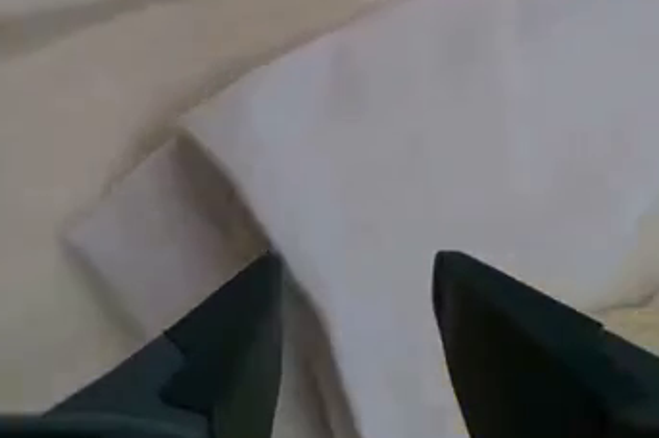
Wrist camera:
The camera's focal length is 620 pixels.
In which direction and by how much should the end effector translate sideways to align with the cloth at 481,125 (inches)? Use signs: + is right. 1.9
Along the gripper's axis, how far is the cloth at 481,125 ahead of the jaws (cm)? 10.0
